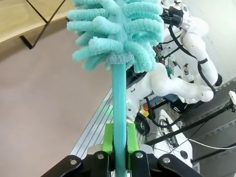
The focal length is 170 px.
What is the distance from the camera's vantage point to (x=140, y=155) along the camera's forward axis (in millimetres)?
103

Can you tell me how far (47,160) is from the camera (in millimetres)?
501

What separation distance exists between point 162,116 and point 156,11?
52.91 inches

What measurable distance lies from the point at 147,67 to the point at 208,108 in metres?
3.95

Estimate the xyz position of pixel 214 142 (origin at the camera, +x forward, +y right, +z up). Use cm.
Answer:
(276.9, 187.2, -104.3)

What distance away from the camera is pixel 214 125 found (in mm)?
3032

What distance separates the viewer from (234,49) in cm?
316.5

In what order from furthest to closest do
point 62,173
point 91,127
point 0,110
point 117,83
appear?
point 91,127 → point 0,110 → point 117,83 → point 62,173

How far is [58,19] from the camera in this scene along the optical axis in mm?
655

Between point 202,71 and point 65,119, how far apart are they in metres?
0.77

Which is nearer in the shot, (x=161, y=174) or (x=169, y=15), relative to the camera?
(x=161, y=174)

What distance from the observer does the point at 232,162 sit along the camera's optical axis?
7.123 ft

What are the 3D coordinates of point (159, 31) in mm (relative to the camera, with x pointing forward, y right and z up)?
(109, 28, 39)

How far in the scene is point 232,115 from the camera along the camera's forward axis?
111.25 inches

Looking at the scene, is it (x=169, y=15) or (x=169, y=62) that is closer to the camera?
(x=169, y=15)

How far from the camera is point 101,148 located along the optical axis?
0.383 ft

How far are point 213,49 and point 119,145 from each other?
3994mm
